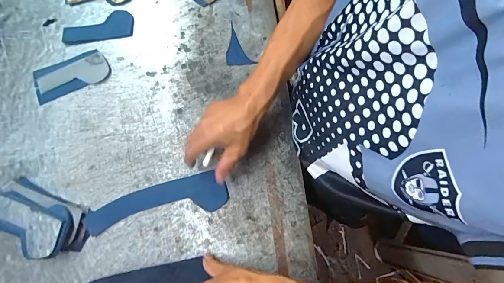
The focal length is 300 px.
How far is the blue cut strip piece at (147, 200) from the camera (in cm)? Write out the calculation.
Opposite edges: (84, 218), (227, 188)
True size ~ 24.0 cm
Size in pixels = sqrt((227 - 84)**2 + (218 - 188)**2) = 146 px
Distance from the camera = focal length * true size / size in pixels = 300 * 24.0 / 146 = 49.3 cm
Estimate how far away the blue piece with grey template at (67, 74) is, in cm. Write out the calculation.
Opposite edges: (35, 91), (109, 63)
True size ~ 14.6 cm
Size in pixels = sqrt((109 - 35)**2 + (91 - 63)**2) = 79 px
Distance from the camera = focal length * true size / size in pixels = 300 * 14.6 / 79 = 55.4 cm
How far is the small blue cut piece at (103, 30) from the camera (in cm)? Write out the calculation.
Opposite edges: (62, 32), (134, 22)
True size ~ 14.0 cm
Size in pixels = sqrt((134 - 62)**2 + (32 - 22)**2) = 73 px
Distance from the camera = focal length * true size / size in pixels = 300 * 14.0 / 73 = 57.5 cm
